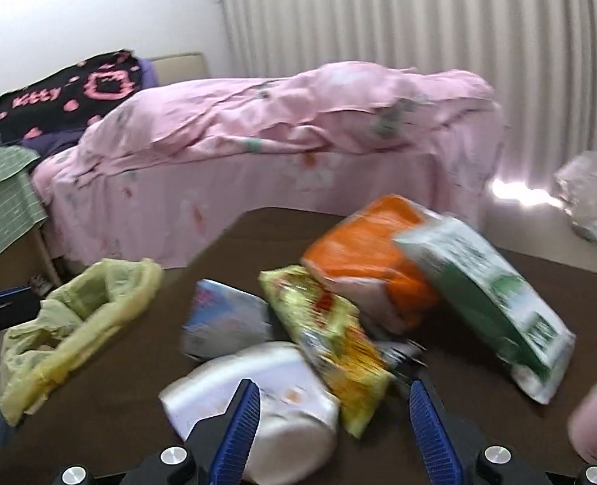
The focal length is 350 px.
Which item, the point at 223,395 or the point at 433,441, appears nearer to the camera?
the point at 433,441

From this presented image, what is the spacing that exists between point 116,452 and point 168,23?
2812mm

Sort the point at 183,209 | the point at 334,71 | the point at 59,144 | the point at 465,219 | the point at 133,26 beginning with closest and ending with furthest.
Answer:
the point at 334,71 < the point at 465,219 < the point at 183,209 < the point at 59,144 < the point at 133,26

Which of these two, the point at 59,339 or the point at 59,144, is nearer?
the point at 59,339

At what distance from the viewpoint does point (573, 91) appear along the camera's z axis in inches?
56.23

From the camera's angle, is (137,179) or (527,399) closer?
(527,399)

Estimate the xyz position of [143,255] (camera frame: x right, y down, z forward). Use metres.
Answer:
(-0.465, 0.027, 0.991)

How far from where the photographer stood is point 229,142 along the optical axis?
0.62 meters

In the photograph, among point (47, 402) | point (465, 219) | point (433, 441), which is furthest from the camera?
point (465, 219)

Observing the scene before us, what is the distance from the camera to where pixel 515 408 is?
0.19 meters

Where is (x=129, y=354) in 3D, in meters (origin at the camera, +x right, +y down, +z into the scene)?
(-0.142, 0.086, 0.259)

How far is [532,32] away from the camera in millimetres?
1434

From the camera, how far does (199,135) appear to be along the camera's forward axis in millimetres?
687

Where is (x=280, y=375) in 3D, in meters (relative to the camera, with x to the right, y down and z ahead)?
(-0.013, 0.083, 0.212)

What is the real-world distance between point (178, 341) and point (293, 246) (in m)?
0.18

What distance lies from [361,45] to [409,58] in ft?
1.12

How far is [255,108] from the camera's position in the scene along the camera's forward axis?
627 millimetres

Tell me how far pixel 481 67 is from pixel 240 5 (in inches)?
74.57

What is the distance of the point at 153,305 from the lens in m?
0.32

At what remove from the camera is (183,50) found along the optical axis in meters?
2.32

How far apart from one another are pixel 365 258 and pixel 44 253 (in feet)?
5.97

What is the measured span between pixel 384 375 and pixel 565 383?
0.506ft

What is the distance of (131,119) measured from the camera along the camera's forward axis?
73.3 centimetres
